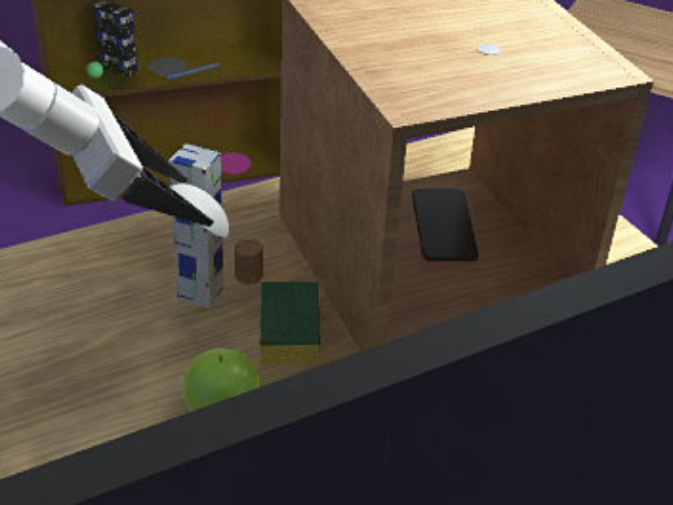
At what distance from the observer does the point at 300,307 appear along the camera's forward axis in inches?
48.08

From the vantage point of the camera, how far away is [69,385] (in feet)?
3.809

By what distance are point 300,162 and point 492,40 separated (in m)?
0.288

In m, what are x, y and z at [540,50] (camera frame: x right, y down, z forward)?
(0.226, -0.224, 1.135)

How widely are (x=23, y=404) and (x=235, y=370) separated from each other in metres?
0.238

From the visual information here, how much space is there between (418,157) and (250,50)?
4.182 feet

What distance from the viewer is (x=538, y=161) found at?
1317 millimetres

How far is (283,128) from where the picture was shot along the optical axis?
1.322m

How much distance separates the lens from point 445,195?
1.432 meters

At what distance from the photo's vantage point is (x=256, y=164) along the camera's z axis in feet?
9.321

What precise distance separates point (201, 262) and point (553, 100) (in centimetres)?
45.0

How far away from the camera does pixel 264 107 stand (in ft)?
9.467

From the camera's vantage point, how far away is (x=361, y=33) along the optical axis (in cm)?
114.5

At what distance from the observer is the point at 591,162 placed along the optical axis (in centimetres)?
120.6

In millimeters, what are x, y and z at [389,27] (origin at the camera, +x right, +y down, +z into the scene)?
(60, -253, 1159)

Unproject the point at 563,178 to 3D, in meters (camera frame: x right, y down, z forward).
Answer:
(0.280, -0.092, 1.271)
